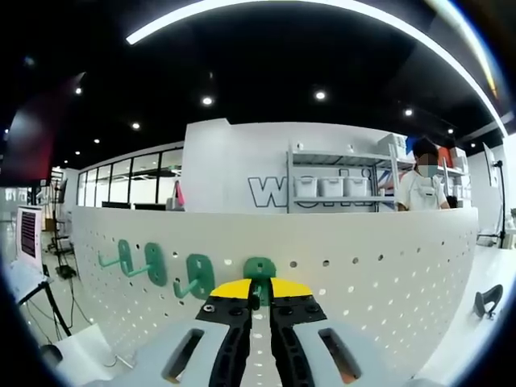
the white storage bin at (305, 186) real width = 26.7 cm
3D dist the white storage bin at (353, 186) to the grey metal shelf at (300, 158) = 77.3 cm
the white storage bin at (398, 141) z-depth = 187.7 cm
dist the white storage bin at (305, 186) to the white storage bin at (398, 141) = 176.5 cm
